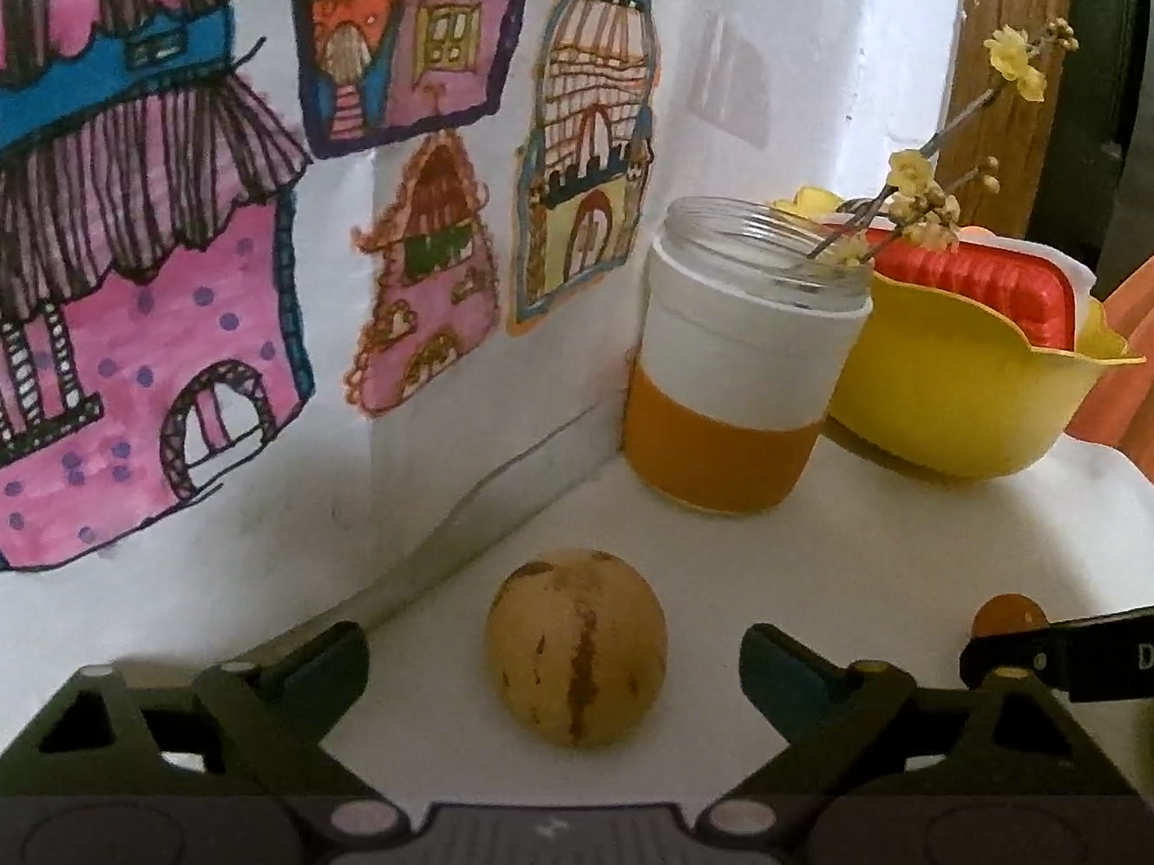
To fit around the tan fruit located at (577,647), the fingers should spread 0.05 m.
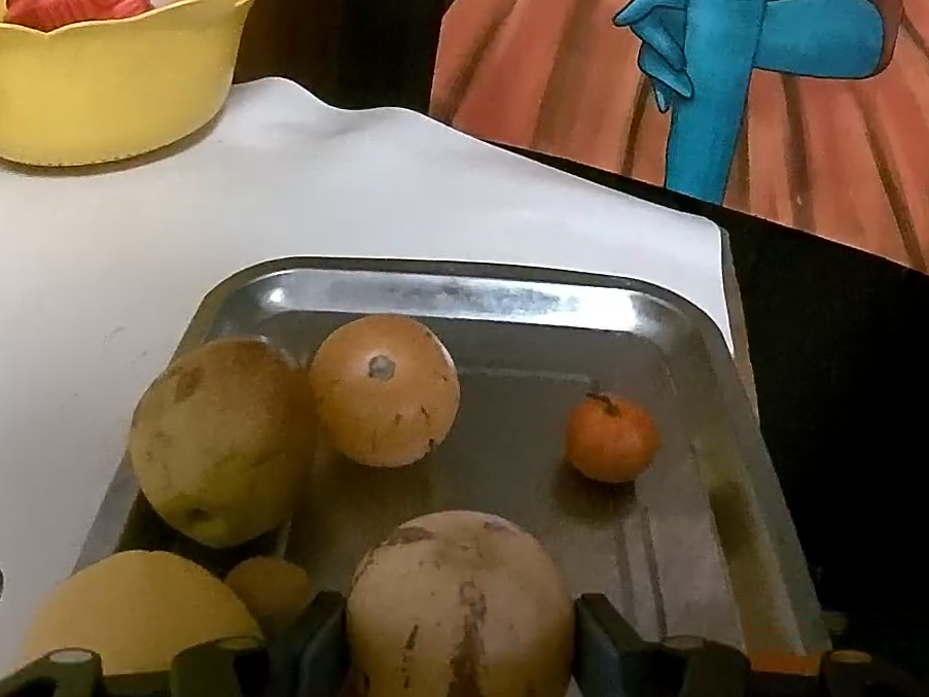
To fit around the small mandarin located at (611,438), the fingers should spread 0.03 m.
